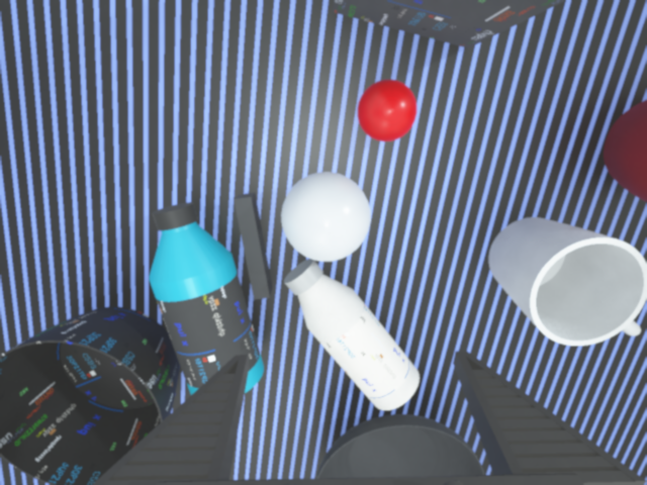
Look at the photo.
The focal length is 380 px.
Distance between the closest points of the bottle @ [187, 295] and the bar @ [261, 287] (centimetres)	0.7
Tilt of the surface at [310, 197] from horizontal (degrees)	43
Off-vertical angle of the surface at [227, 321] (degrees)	44
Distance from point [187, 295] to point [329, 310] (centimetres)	10.5
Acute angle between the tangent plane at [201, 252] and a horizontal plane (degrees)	55
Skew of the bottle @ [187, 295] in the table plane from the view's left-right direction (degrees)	79
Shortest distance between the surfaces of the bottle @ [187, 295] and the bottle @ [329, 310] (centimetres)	3.5
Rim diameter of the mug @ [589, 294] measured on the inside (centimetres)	7.2
